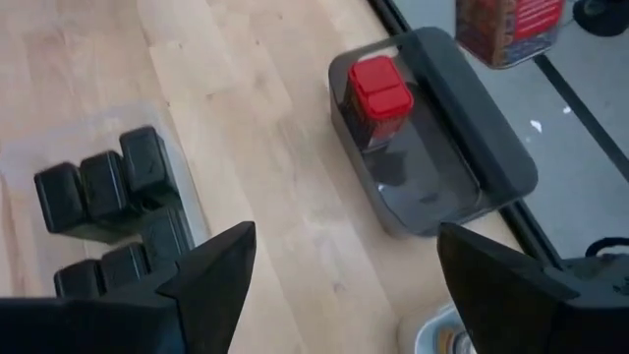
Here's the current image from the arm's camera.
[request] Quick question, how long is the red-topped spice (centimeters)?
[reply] 8.5cm
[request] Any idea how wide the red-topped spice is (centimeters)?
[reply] 5.7cm
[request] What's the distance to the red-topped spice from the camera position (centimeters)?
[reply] 29.7cm
